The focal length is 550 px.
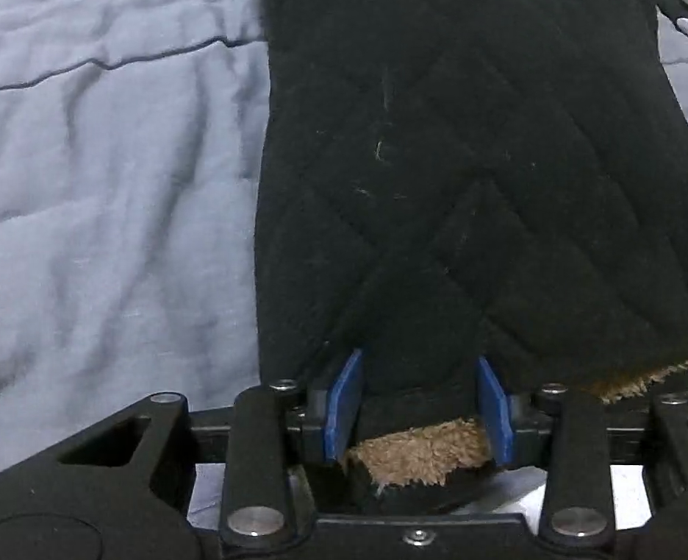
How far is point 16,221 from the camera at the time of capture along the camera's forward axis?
178 millimetres

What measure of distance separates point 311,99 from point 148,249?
7.5 centimetres

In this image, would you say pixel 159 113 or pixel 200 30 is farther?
pixel 200 30

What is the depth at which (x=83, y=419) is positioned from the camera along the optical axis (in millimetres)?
149

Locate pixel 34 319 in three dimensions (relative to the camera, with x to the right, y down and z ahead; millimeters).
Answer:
(-103, 15, 161)

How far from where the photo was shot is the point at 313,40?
0.185 metres

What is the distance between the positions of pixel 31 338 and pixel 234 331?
0.069 metres

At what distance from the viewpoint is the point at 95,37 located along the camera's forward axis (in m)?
0.244

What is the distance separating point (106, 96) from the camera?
0.221 metres

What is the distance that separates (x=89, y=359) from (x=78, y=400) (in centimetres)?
1.4

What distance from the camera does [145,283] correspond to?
6.93 inches

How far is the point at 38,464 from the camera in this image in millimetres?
71

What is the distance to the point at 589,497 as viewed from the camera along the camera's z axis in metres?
0.064

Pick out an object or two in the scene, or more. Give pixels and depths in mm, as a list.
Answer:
- bedspread [35, 98]: 212 mm
- garment [463, 98]: 171 mm

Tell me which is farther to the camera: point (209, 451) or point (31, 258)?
point (31, 258)

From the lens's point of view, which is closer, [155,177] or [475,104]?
[475,104]

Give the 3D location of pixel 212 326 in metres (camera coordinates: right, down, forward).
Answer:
(-0.043, 0.015, 0.176)
